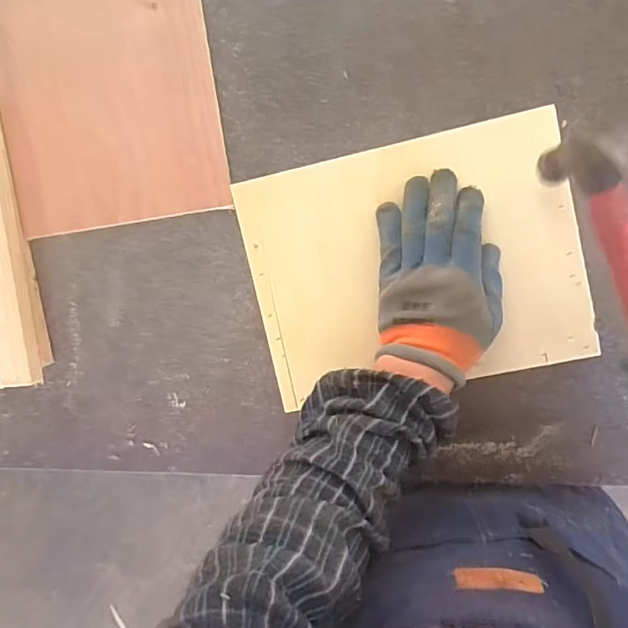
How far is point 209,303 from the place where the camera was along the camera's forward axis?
0.54 metres

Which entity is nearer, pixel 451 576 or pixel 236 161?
pixel 451 576

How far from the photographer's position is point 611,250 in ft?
1.20

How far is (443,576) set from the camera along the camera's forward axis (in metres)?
0.38

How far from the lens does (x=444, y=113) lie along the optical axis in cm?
47.3

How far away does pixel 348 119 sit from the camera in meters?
0.49

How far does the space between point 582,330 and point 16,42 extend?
0.63 meters

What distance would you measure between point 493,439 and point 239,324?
0.29 meters

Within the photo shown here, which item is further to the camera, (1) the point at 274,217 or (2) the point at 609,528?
(2) the point at 609,528

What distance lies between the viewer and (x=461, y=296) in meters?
0.41

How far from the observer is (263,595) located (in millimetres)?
288

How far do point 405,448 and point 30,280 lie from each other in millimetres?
428

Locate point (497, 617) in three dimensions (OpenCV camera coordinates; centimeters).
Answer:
(12.2, 20.1, 33.9)

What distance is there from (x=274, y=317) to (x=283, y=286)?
0.03 m

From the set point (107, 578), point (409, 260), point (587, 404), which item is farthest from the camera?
point (107, 578)

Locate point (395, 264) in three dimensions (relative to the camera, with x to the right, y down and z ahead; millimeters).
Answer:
(74, -45, 450)

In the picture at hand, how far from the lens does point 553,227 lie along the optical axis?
44.5 cm

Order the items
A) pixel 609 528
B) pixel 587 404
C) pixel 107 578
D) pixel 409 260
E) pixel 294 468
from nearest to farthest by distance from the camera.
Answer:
pixel 294 468
pixel 409 260
pixel 587 404
pixel 609 528
pixel 107 578

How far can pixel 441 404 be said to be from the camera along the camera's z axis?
1.281 ft

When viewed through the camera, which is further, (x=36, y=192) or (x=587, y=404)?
(x=36, y=192)

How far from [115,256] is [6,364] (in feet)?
0.51

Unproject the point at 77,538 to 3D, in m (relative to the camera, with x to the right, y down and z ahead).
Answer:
(-0.682, 0.650, 1.539)

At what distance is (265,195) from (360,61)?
16.0 cm
